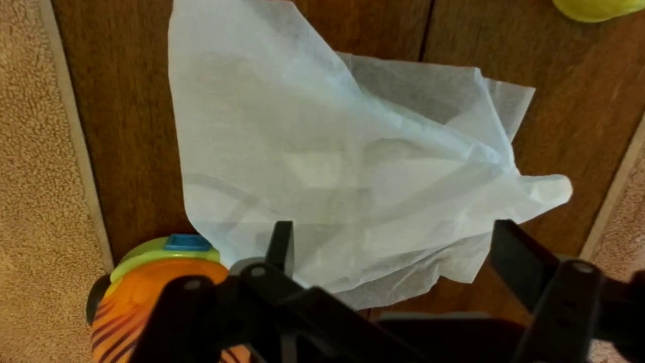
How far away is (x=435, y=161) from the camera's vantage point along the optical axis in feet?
0.631

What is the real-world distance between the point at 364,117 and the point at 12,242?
0.645 feet

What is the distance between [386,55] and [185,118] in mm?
107

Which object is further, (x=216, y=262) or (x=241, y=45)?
(x=216, y=262)

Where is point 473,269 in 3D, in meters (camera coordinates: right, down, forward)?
(0.096, 0.055, 0.239)

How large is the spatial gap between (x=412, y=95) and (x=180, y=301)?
0.146 meters

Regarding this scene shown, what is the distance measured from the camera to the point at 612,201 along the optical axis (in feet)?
0.770

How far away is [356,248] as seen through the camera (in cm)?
21.7

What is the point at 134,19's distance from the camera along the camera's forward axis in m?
0.170

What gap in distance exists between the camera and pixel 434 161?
0.192 m

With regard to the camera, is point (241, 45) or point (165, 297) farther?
point (241, 45)

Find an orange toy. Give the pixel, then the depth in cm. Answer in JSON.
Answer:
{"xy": [143, 287], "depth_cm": 17.5}

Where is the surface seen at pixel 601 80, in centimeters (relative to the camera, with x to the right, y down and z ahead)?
(15.4, -5.8, 20.7)

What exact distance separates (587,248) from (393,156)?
0.526 ft

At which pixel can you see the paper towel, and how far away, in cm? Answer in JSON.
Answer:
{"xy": [322, 152], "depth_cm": 19.6}

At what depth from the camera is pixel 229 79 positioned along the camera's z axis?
0.586 ft

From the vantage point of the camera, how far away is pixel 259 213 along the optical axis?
21.0 cm

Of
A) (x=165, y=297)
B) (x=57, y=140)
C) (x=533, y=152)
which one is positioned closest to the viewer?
(x=165, y=297)

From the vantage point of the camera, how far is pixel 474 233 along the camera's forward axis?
204mm
